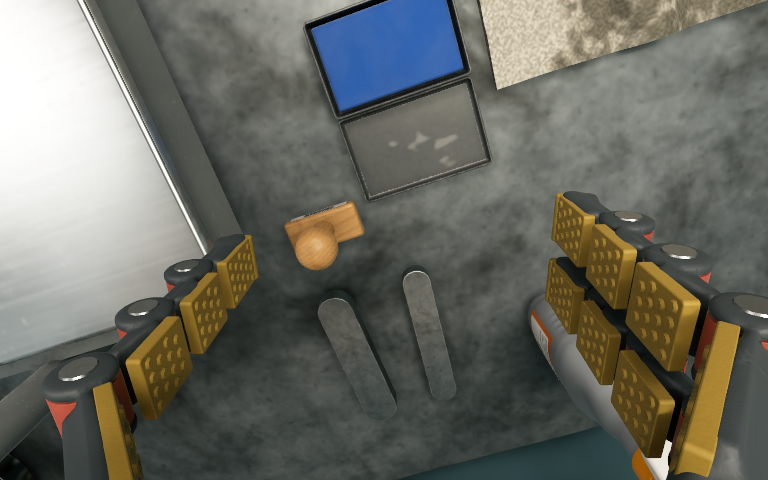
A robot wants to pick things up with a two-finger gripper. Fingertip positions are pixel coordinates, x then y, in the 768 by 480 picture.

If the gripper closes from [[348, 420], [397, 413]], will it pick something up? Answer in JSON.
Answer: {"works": false, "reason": "slips"}

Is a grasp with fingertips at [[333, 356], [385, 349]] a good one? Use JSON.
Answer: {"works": true}

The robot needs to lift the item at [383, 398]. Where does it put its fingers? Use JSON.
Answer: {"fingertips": [[333, 362], [386, 344]]}

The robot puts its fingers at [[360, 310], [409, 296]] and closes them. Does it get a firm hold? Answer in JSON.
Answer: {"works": false, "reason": "finger_hits_object"}

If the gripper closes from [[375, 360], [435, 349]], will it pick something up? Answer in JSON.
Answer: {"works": false, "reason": "finger_hits_object"}

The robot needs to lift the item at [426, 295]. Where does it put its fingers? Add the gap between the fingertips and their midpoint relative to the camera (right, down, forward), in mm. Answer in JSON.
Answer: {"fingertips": [[405, 337], [453, 326]], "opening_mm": 47, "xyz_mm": [43, 87, 426]}

